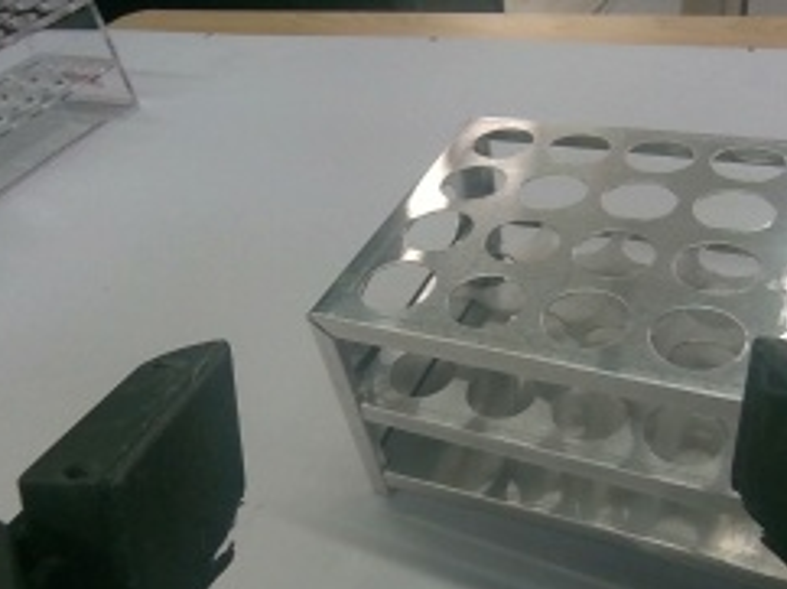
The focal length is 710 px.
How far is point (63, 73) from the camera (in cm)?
44.8
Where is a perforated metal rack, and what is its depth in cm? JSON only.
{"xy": [551, 301], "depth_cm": 15.8}
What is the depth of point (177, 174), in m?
0.395
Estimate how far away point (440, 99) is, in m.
0.408
